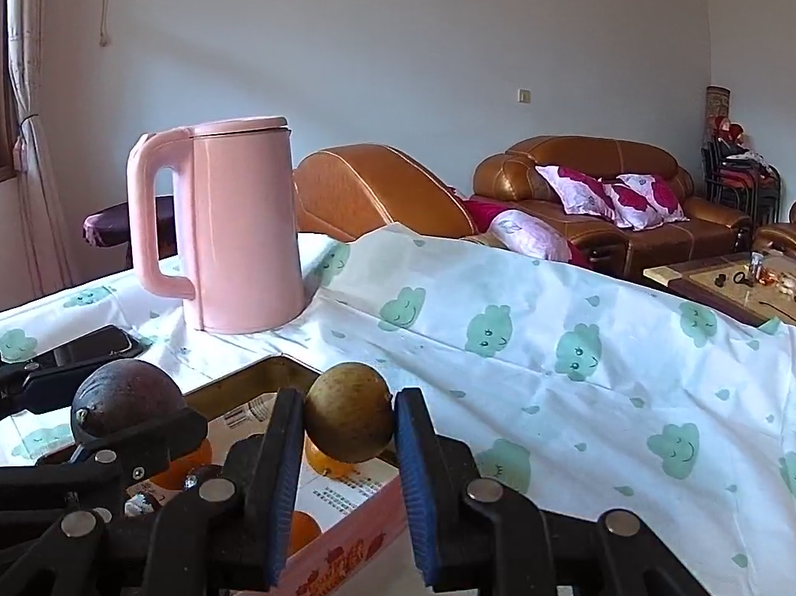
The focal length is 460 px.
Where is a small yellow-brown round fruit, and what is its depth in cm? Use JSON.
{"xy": [349, 404], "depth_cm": 11.4}
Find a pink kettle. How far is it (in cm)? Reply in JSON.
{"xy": [232, 171], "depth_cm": 41.8}
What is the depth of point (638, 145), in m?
2.793
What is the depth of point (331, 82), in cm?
233.3
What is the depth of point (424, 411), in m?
0.107
